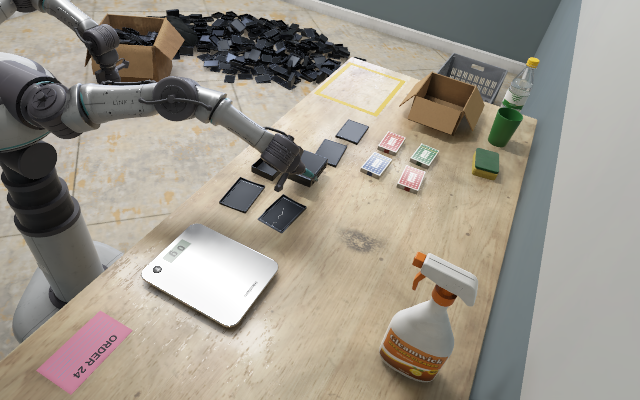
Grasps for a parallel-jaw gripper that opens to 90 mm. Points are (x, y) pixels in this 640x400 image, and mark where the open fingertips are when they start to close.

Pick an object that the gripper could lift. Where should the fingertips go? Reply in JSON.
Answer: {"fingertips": [[470, 160], [498, 176]]}

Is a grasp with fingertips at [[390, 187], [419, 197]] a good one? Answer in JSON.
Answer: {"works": false, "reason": "slips"}

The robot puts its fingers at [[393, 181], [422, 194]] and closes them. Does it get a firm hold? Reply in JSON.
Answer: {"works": true}

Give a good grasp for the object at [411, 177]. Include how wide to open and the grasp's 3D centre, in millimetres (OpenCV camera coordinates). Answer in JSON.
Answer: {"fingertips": [[397, 175], [424, 186]], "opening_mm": 74, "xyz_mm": [239, -50, 1123]}

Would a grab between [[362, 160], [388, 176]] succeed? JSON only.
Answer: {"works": true}

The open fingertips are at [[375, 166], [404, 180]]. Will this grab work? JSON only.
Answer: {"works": false, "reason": "finger_hits_object"}

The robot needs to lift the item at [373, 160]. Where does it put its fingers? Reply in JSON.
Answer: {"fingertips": [[363, 161], [389, 172]]}

